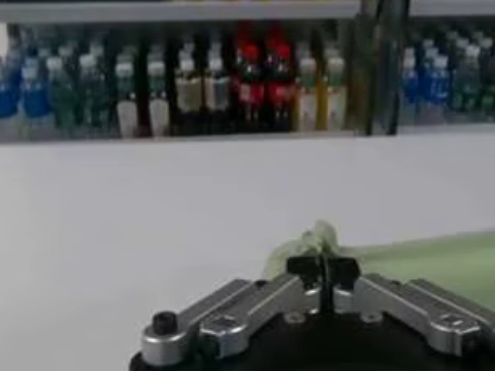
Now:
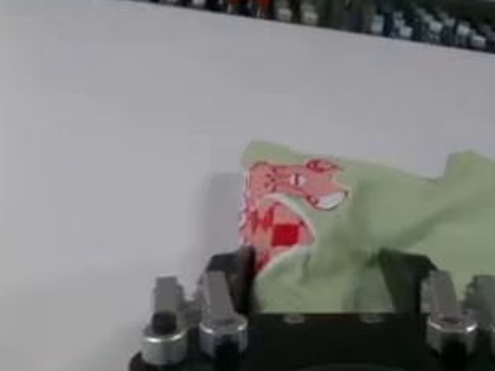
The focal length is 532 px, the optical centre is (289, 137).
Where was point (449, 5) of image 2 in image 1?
[483, 22]
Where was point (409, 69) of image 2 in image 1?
[486, 189]
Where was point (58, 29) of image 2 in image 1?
[48, 222]
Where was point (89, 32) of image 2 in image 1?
[86, 219]
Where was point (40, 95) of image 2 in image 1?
[23, 368]
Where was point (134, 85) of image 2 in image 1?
[145, 314]
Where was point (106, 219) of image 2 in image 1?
out of view
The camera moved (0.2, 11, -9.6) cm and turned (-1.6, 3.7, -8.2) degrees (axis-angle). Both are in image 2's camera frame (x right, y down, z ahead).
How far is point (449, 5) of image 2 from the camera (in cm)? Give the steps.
Same point in image 1: (483, 22)
Lens distortion: small
Corrected for the turn = (483, 22) rotated by (1.6, -3.7, 8.2) degrees = (461, 35)
Shift in y = 35 - 5 = 30 px
Pixels from centre = 35 - 137 = -102 px
Depth = (focal length * move down - pixels from centre * move ahead) / shift = (532 * 11 - (-102) * (-9.6)) / 30 = (5852 - 979.2) / 30 = 4872.8 / 30 = 162.4 cm
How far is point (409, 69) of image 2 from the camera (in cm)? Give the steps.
Same point in image 1: (486, 189)
Lens distortion: small
Corrected for the turn = (486, 189) rotated by (1.6, -3.7, 8.2) degrees = (439, 198)
Shift in y = 198 - 69 = 129 px
Pixels from centre = 198 - 137 = 61 px
Depth = (focal length * move down - pixels from centre * move ahead) / shift = (532 * 11 - 61 * (-9.6)) / 129 = (5852 - (-585.6)) / 129 = 6437.6 / 129 = 49.9 cm
